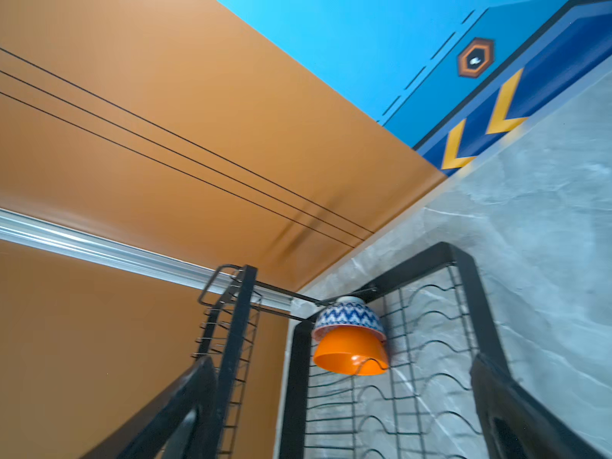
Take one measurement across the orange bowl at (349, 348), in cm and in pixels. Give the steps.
Physical size ≈ 10.0 cm
Edges: (317, 347), (386, 352)
Size in the image = √((386 - 317)² + (352 - 347)²) = 69 px
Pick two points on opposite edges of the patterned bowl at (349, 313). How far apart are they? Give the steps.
Physical size ≈ 9.2 cm
Edges: (318, 318), (379, 318)
Size in the image = 379 - 318 = 61 px
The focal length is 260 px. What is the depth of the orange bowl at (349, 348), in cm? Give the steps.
Depth = focal length · physical size / size in the image = 260 · 10.0 / 69 = 37.7 cm
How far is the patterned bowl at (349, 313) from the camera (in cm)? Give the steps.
Depth = focal length · physical size / size in the image = 260 · 9.2 / 61 = 39.2 cm
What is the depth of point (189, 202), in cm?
52.5
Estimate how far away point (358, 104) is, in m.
0.370
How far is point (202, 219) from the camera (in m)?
0.564
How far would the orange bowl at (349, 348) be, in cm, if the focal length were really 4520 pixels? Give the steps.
Depth = focal length · physical size / size in the image = 4520 · 10.0 / 69 = 655.1 cm
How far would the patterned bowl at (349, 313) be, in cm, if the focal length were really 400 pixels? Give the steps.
Depth = focal length · physical size / size in the image = 400 · 9.2 / 61 = 60.3 cm
